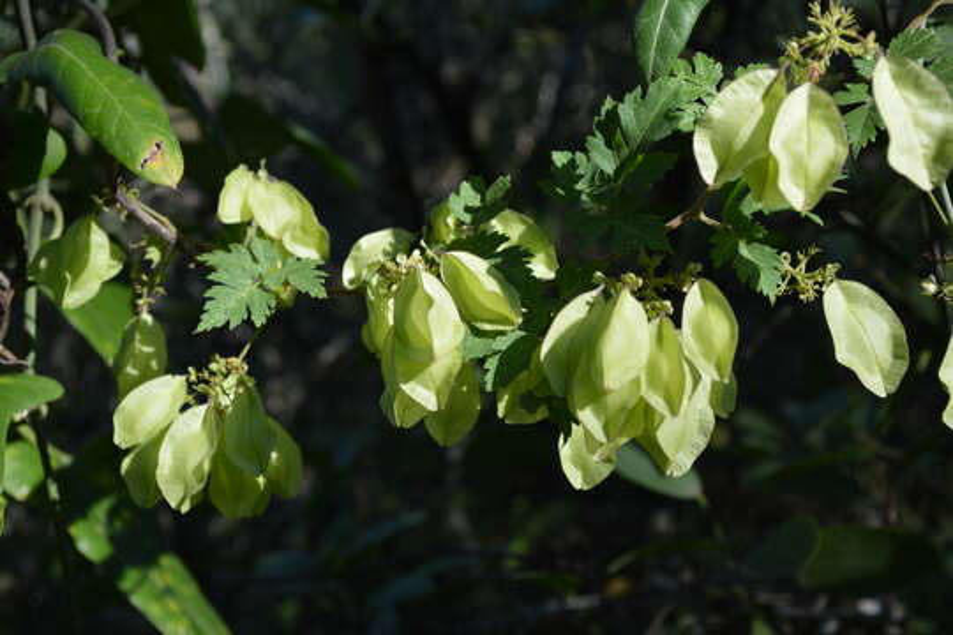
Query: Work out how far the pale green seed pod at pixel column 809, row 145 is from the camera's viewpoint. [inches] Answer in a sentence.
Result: In this image, the depth of the pale green seed pod at pixel column 809, row 145 is roughly 17.8 in.
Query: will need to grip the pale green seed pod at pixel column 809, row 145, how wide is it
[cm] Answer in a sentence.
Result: The pale green seed pod at pixel column 809, row 145 has a width of 2.1 cm.
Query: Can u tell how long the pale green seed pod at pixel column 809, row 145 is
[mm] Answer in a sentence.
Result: Judging from the image, the pale green seed pod at pixel column 809, row 145 is about 34 mm long.
